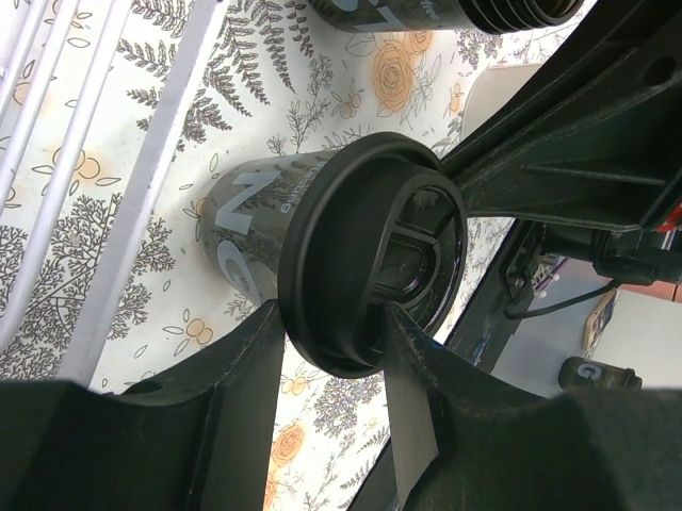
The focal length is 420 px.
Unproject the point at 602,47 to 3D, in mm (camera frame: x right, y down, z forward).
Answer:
(92, -72, 141)

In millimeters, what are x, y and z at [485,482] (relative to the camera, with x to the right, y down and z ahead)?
(19, 28, 51)

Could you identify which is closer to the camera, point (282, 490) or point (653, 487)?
point (653, 487)

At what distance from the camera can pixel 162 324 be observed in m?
0.20

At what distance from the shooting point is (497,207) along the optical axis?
0.16m

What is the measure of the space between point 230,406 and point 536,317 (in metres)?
0.58

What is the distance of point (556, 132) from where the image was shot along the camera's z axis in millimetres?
138

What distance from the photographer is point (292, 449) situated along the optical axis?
28.4 cm

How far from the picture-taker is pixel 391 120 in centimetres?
27.8

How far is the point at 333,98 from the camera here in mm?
240

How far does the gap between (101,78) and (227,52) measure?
0.06 meters

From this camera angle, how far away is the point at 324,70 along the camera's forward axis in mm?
231

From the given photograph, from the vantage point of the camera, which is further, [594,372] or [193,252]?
[594,372]

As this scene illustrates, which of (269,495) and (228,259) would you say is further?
(269,495)

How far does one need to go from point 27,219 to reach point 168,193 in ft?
0.18

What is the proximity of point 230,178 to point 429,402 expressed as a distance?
15.3 centimetres

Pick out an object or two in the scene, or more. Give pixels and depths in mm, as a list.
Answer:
- lidded coffee cup [250,218]: 159 mm

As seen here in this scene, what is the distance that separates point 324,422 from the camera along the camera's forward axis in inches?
11.87
